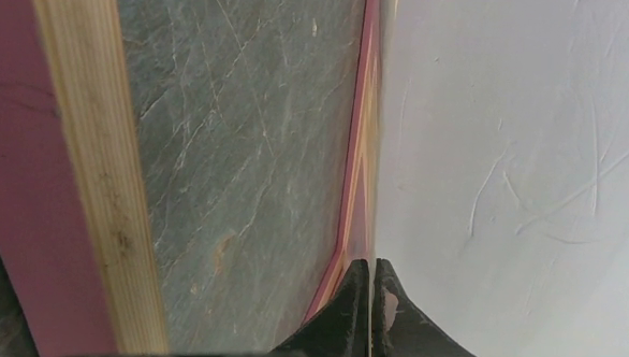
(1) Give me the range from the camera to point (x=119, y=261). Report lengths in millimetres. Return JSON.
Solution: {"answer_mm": 98}
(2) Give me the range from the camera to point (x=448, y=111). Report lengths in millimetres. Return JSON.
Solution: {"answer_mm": 443}
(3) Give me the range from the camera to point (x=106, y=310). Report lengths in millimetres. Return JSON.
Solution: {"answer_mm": 98}
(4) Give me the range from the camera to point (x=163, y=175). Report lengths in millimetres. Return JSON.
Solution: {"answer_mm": 139}
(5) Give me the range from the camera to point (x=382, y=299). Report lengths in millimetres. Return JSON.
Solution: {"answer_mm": 103}
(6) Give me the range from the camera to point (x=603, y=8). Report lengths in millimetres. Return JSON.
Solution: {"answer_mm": 357}
